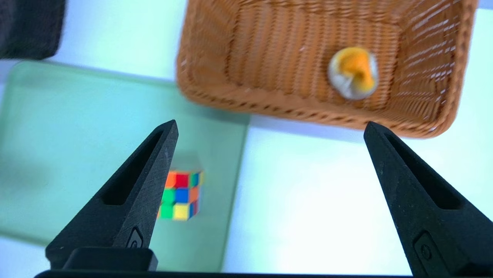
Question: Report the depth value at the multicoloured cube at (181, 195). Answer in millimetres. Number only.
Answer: 296

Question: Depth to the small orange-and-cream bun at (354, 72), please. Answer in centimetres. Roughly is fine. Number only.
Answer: 32

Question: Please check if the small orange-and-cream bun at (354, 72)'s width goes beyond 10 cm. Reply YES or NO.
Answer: NO

